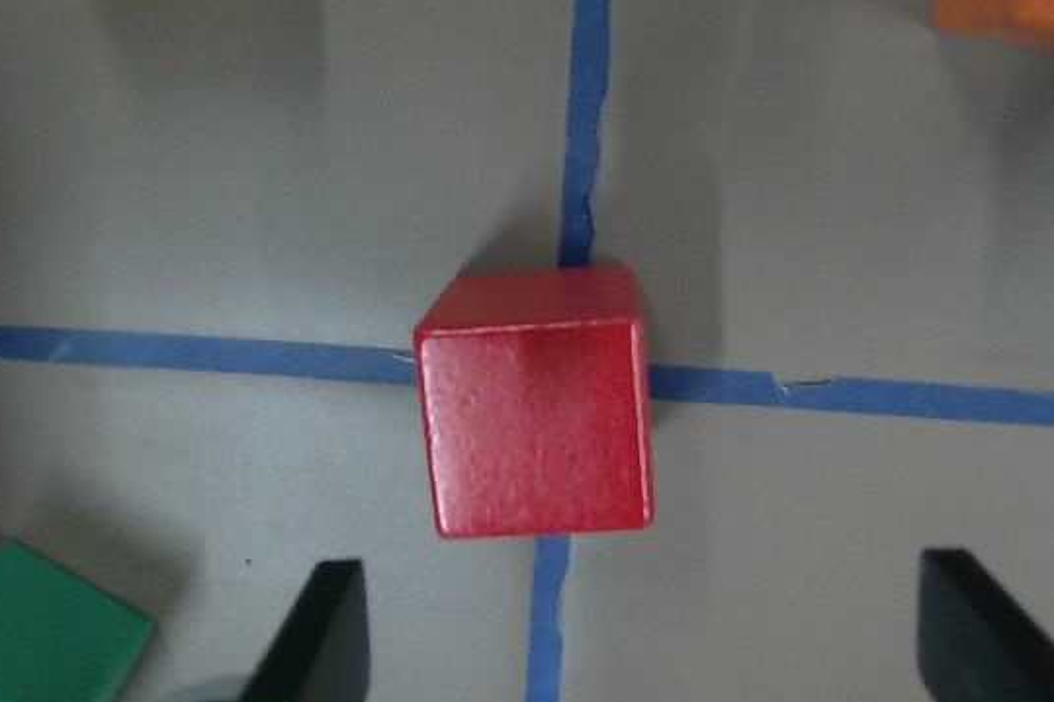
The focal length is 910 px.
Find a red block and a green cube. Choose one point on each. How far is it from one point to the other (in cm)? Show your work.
Red block: at (532, 358), depth ≈ 19.5 cm
Green cube: at (38, 642), depth ≈ 23.6 cm
Difference across the image ≈ 15.3 cm
Depth difference = 23.6 - 19.5 = 4.1 cm
Total distance = sqrt(difference across the image^2 + depth difference^2) = sqrt(15.3^2 + 4.1^2) = 15.8 cm
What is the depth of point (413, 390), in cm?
24.8
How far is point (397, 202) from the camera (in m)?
0.238
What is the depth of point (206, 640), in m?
0.265
